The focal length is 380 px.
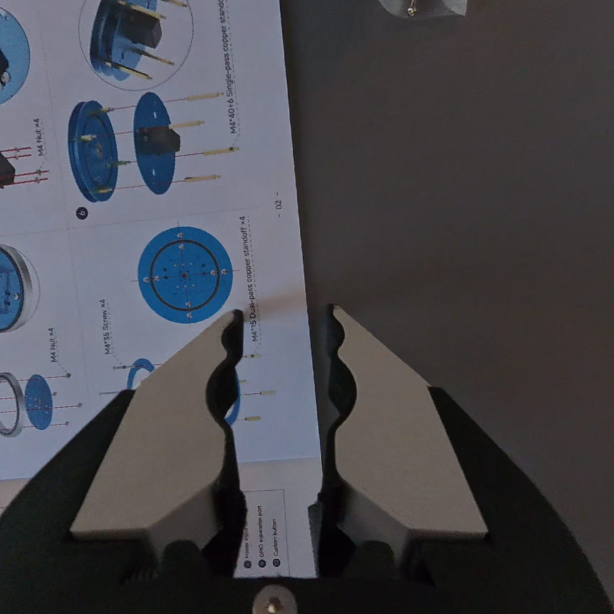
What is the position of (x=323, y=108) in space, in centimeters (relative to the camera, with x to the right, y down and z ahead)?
(0.6, -7.7, 15.8)

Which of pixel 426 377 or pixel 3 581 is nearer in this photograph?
pixel 3 581

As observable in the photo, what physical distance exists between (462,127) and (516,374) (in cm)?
9.9

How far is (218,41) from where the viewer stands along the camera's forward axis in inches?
6.26

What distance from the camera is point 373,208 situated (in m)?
0.157

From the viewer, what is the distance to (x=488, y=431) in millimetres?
154

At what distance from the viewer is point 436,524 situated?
0.062m

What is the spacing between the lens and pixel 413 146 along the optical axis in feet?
0.519

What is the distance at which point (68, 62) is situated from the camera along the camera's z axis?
0.159 m

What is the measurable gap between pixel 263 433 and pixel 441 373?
0.077 m

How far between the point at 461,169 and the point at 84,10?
163 millimetres

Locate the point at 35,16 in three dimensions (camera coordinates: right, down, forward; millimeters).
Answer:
(-110, -115, 159)

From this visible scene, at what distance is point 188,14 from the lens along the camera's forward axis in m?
0.159

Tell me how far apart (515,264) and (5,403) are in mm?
221

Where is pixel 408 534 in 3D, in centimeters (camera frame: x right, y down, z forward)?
(1.7, 3.8, 6.0)

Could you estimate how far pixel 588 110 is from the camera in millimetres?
158

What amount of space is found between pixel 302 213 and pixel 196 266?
0.049 meters

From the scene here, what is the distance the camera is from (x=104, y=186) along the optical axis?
157 millimetres

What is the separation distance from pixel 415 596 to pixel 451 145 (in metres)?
0.155
